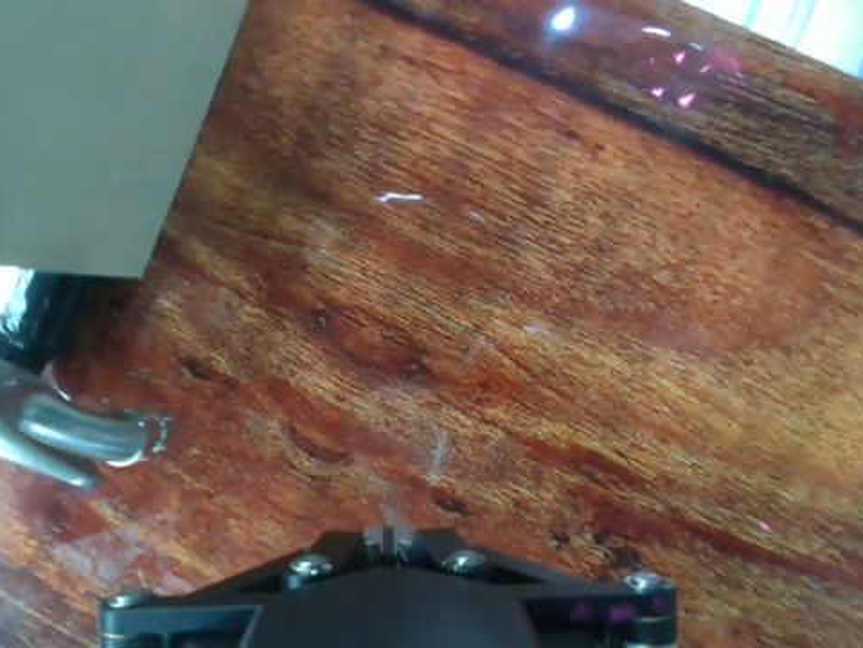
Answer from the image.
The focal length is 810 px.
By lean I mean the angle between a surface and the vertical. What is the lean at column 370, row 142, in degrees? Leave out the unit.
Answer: 90
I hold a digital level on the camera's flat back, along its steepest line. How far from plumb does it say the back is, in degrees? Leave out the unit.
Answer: 85
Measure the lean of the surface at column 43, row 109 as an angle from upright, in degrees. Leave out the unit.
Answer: 1
